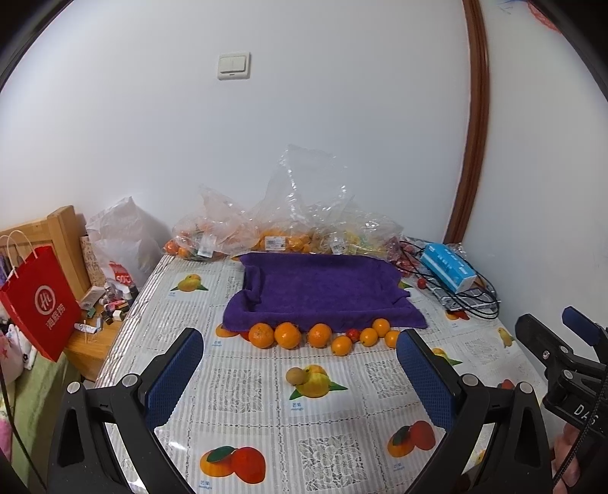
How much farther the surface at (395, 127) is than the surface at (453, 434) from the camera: 528 mm.
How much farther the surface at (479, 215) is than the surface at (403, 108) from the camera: 88 mm.
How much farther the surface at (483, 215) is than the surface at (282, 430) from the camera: 353 mm.
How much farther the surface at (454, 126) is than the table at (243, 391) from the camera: 270 mm.
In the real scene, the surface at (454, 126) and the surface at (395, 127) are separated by 243 mm, point to point.
